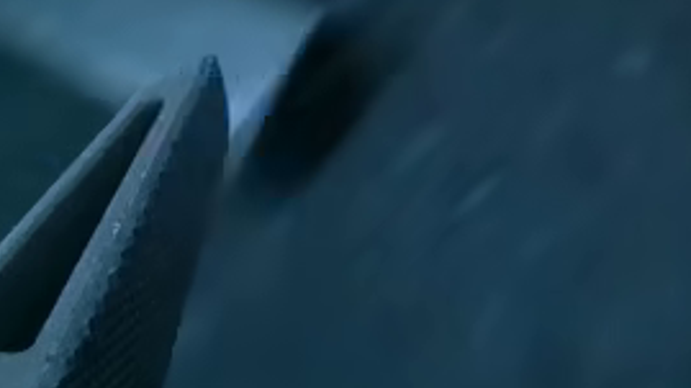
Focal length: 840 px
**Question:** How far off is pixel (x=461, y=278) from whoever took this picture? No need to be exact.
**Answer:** around 11 inches

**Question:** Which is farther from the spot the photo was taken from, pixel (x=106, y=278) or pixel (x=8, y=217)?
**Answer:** pixel (x=8, y=217)

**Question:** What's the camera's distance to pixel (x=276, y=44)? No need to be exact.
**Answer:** around 12 inches

